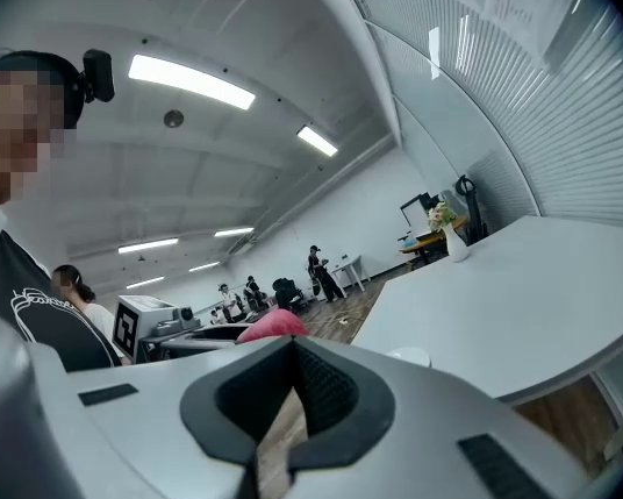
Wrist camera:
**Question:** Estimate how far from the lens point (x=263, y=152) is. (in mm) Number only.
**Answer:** 3516

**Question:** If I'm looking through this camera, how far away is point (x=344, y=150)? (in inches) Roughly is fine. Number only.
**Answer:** 165

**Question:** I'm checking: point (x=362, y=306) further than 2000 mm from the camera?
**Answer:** yes

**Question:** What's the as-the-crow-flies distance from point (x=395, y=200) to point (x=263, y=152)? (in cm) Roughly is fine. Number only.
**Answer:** 331

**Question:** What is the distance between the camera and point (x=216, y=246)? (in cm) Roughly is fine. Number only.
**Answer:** 588

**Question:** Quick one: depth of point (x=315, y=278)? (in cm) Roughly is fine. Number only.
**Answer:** 452

